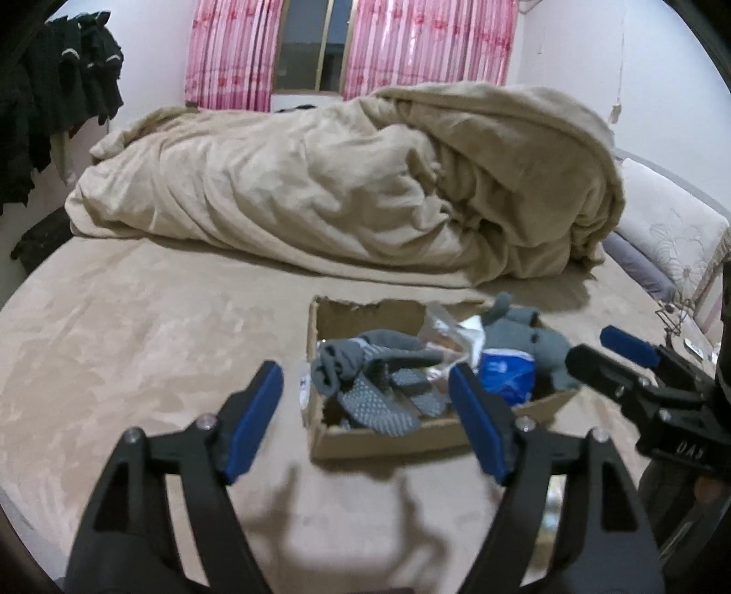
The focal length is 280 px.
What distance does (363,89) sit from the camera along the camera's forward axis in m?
2.021

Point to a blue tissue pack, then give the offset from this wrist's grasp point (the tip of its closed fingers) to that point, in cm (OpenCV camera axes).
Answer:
(506, 375), offset (12.4, 3.4, 8.2)

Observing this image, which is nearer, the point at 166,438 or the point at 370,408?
the point at 166,438

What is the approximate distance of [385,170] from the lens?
1.106ft

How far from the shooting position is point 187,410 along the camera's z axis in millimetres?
194

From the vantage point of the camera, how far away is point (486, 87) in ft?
0.896

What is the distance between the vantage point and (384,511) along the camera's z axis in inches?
6.42

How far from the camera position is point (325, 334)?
25.8 cm

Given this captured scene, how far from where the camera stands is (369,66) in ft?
6.117

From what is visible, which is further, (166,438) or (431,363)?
(431,363)

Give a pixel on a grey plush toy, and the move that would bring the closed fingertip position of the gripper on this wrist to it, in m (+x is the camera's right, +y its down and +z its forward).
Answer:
(534, 338), offset (0.170, 0.008, 0.110)

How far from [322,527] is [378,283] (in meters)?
0.312

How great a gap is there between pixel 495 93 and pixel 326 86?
102.14 inches

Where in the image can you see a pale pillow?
(662, 229)

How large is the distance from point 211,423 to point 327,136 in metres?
0.426

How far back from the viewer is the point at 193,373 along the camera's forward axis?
0.225m

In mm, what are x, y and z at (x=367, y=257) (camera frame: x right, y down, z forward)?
(6, -54, 392)

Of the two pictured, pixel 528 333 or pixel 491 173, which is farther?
pixel 491 173

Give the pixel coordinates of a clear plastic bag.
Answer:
[442,338]

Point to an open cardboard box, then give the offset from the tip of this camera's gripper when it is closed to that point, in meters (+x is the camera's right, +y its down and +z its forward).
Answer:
[388, 443], offset (0.017, 0.064, 0.038)

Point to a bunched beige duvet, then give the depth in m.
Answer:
(342, 192), 0.346 m

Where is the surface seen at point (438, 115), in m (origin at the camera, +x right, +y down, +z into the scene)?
(0.113, -0.270, 0.347)

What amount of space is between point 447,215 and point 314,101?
99.58 inches
